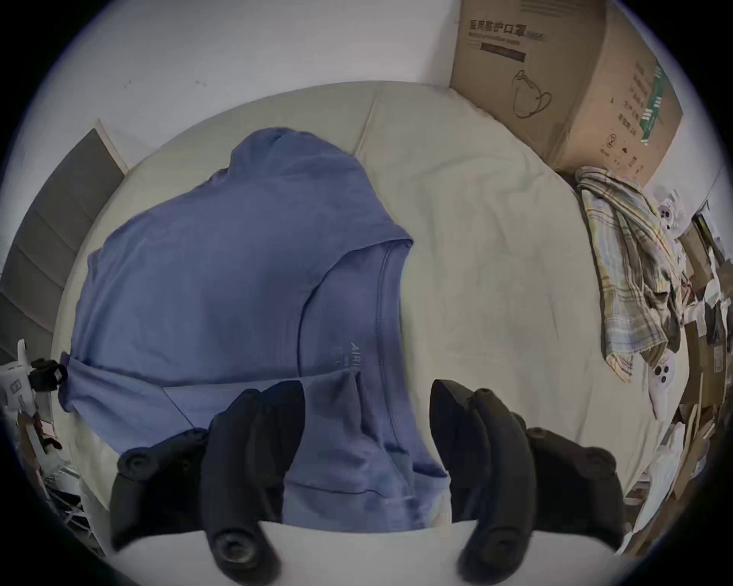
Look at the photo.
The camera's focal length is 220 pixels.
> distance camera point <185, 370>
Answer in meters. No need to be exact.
0.14 metres or so.
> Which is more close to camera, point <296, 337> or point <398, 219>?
Point <296, 337> is nearer the lens.
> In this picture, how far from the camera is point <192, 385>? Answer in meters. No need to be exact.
It's 0.14 metres away.
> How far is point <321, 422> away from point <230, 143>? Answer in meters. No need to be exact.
It comes to 0.51 metres.
